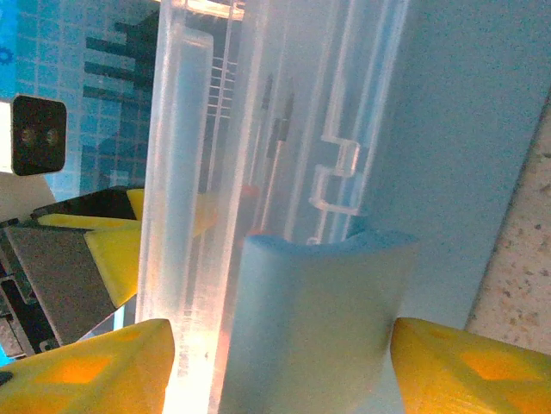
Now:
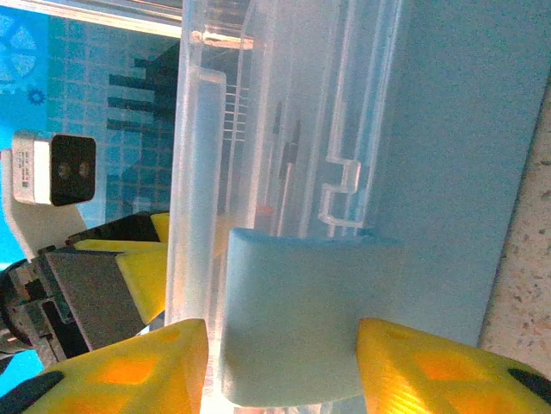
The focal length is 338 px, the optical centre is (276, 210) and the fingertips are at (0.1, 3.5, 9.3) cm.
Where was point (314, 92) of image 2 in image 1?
[311, 65]
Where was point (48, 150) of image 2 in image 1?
[9, 112]
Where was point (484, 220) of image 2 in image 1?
[481, 212]
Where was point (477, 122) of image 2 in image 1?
[481, 110]
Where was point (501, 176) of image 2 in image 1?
[501, 168]
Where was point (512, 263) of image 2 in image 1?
[504, 257]
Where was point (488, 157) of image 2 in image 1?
[490, 147]
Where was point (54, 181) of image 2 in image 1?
[17, 148]
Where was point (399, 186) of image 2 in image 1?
[398, 172]
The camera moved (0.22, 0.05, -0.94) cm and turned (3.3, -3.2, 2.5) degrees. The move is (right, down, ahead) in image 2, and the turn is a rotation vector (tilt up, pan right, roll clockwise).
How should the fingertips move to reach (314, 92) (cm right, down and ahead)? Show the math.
Match in image 1: (311, 65)
Lens distortion: small
Without the rotation = (311, 65) rotated by (-3.3, 3.2, -2.5) degrees = (323, 85)
Shift in x = 323 - 314 = 9 px, too small to triangulate
Depth by eye ≈ 9.5 cm
Right of the camera = (x - centre x) * depth / focal length = (314 - 276) * 9.5 / 338 = 1.1 cm
Down from the camera = (y - centre y) * depth / focal length = (92 - 210) * 9.5 / 338 = -3.3 cm
Offset = (right, down, depth) - fingertips = (1.1, -3.3, 9.5) - (0.1, 3.5, 9.3) = (1.0, -6.8, 0.2) cm
Is that point where the fingertips would close? no
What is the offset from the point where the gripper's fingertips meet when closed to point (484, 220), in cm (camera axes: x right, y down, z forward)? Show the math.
Match in image 1: (481, 212)
Lens distortion: small
Without the rotation = (481, 212) rotated by (-3.3, 3.2, -2.5) degrees = (508, 222)
Shift in x = 508 - 484 = 24 px
Pixels from centre = 508 - 276 = 232 px
Depth = (focal length * move right - pixels from centre * move ahead) / shift = (338 * 0.22 - 232 * (-0.94)) / 24 = (74.36 - (-218.08)) / 24 = 292.44 / 24 = 12.2 cm
Right of the camera = (x - centre x) * depth / focal length = (484 - 276) * 12.2 / 338 = 7.5 cm
Down from the camera = (y - centre y) * depth / focal length = (220 - 210) * 12.2 / 338 = 0.4 cm
Offset = (right, down, depth) - fingertips = (7.5, 0.4, 12.2) - (0.1, 3.5, 9.3) = (7.4, -3.1, 2.9) cm
Is that point where the fingertips would close? no
